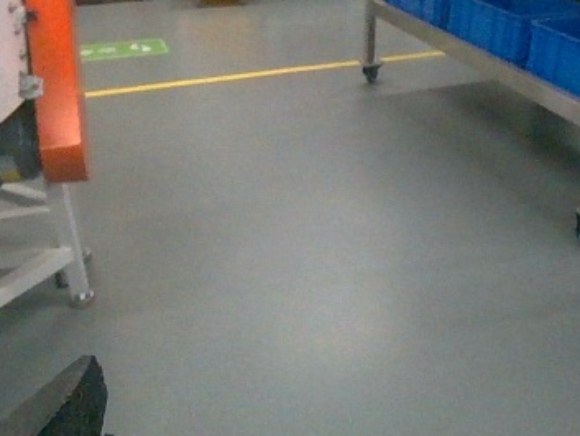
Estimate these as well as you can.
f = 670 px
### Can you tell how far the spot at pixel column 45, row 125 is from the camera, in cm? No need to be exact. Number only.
134

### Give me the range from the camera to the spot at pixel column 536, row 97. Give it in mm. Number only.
1974

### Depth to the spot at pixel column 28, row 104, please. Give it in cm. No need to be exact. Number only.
135

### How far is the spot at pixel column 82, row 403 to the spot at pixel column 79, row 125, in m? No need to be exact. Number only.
1.34

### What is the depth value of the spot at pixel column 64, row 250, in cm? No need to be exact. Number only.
163

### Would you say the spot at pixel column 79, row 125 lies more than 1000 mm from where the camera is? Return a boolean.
True

